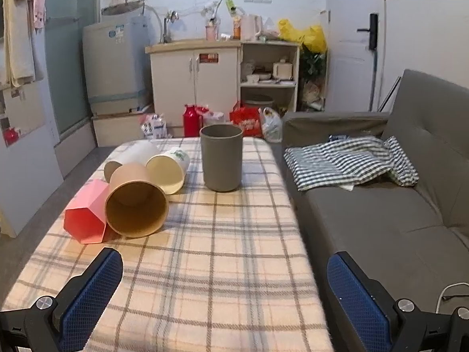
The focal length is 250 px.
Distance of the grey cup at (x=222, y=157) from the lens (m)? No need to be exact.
0.39 m
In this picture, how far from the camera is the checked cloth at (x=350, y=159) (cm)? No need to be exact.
87 cm
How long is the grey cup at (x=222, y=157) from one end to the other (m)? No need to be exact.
0.12 m
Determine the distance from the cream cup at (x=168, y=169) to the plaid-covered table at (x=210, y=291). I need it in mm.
227 mm
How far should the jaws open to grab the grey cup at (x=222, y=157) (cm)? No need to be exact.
7 cm
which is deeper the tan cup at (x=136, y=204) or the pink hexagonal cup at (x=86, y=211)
The tan cup
